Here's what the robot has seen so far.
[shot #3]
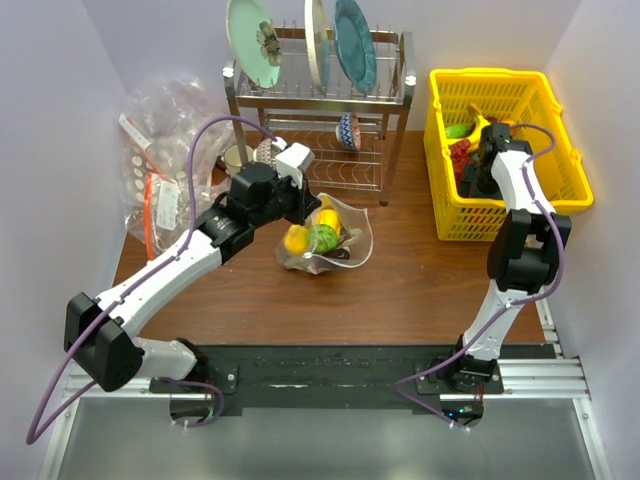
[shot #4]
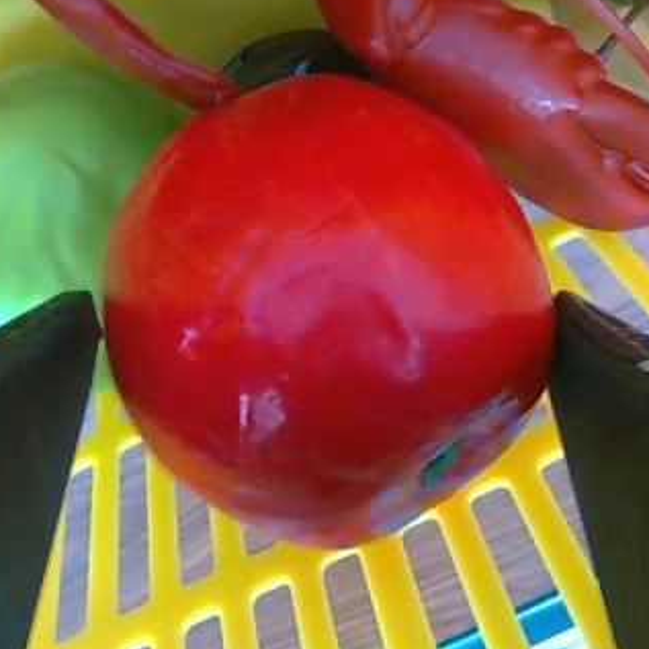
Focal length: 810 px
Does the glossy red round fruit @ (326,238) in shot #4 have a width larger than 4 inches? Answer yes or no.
No
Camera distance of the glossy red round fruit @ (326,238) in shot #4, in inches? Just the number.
4.4
